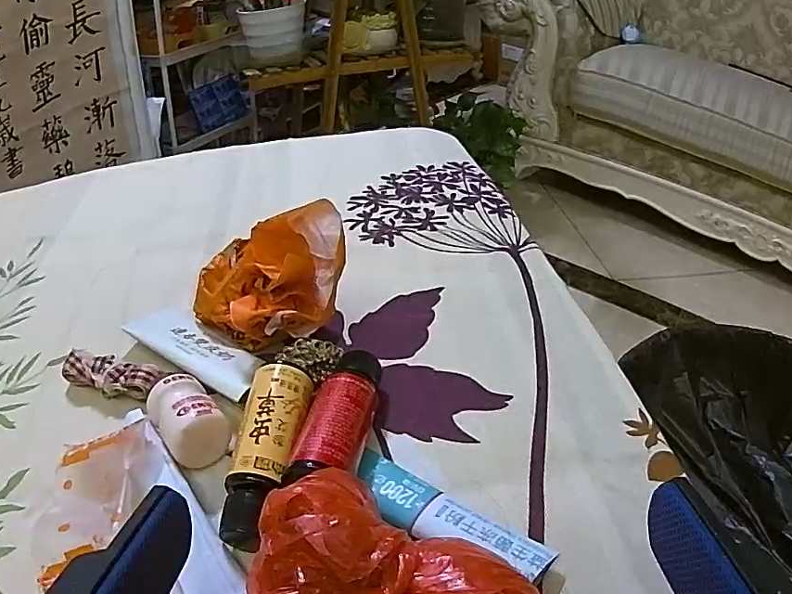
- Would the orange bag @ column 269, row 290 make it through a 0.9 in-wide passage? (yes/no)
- no
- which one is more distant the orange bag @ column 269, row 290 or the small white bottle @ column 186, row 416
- The orange bag is further.
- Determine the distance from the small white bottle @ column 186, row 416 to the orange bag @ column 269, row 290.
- 0.063 m or so.
